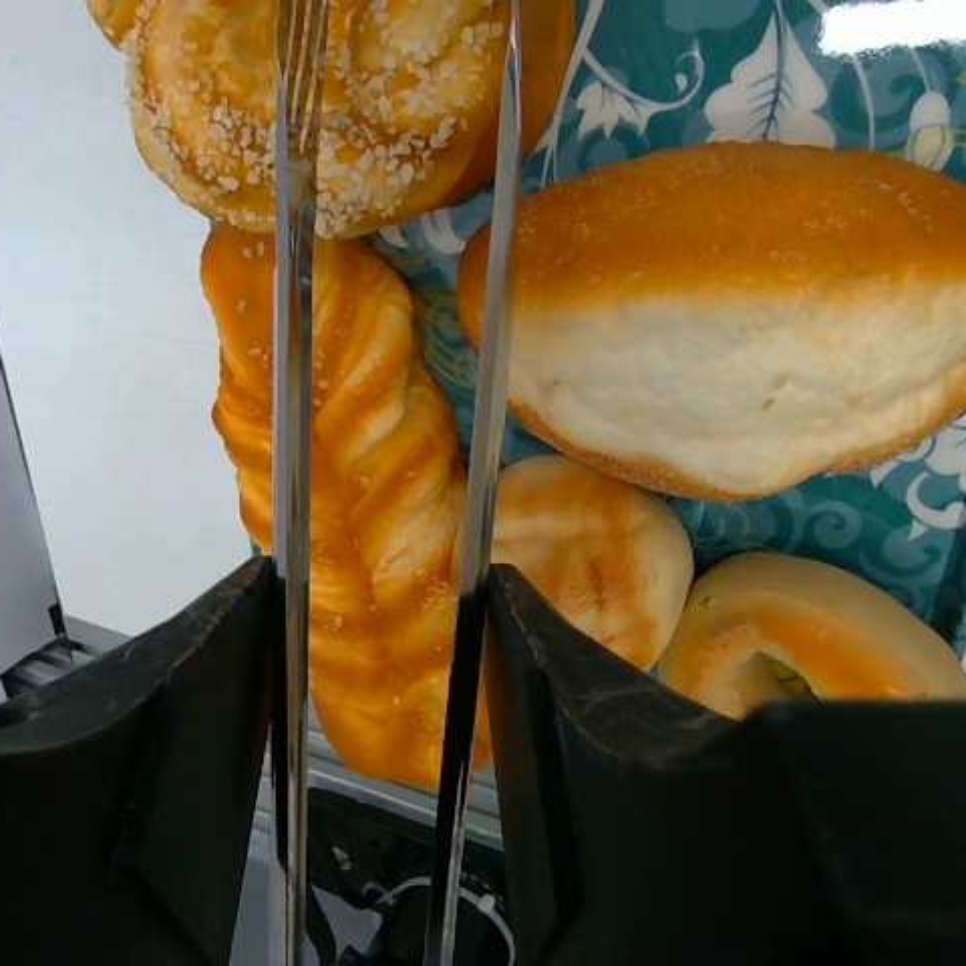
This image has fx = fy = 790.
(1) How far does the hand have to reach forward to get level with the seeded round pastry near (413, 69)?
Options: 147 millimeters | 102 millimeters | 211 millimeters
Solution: 102 millimeters
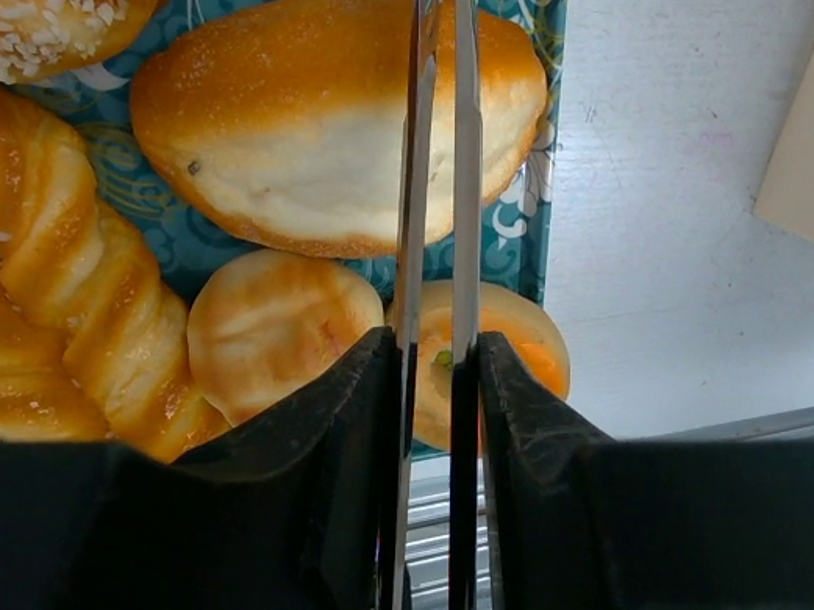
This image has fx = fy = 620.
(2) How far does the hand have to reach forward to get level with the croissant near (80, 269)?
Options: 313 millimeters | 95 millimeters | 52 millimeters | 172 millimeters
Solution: 52 millimeters
